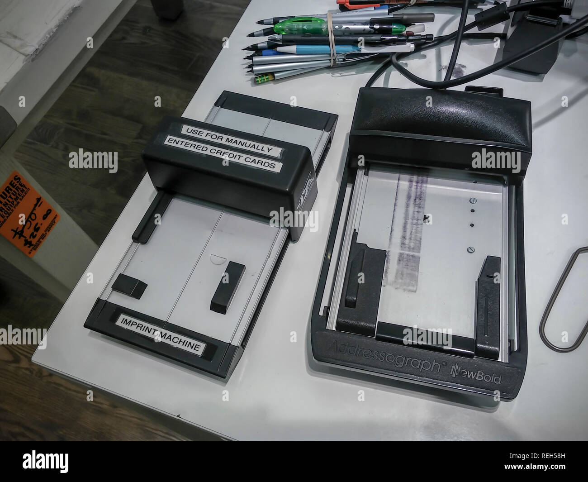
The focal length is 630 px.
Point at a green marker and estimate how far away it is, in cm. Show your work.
Position in the image: (337, 28)
Endpoints: (247, 35), (405, 27)
Size in pixels = √((405 - 247)² + (35 - 27)²) = 158 px
Physical size ≈ 14.6 cm
Depth = focal length · physical size / size in pixels = 630 · 14.6 / 158 = 58.2 cm
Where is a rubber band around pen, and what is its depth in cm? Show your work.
Position in the image: (331, 39)
Endpoints: (329, 11), (333, 66)
Size in pixels = √((333 - 329)² + (66 - 11)²) = 55 px
Physical size ≈ 5.0 cm
Depth = focal length · physical size / size in pixels = 630 · 5.0 / 55 = 57.3 cm
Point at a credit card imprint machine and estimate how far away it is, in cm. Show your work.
Position in the image: (429, 242)
Endpoints: (419, 380), (443, 91)
Size in pixels = √((443 - 419)² + (380 - 91)²) = 290 px
Physical size ≈ 22.7 cm
Depth = focal length · physical size / size in pixels = 630 · 22.7 / 290 = 49.3 cm
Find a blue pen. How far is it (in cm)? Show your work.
Position in the image: (315, 49)
Endpoints: (276, 49), (357, 49)
Size in pixels = 357 - 276 = 81 px
Physical size ≈ 7.6 cm
Depth = focal length · physical size / size in pixels = 630 · 7.6 / 81 = 59.1 cm
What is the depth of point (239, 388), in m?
0.486
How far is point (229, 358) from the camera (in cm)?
47.1
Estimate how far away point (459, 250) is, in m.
0.489
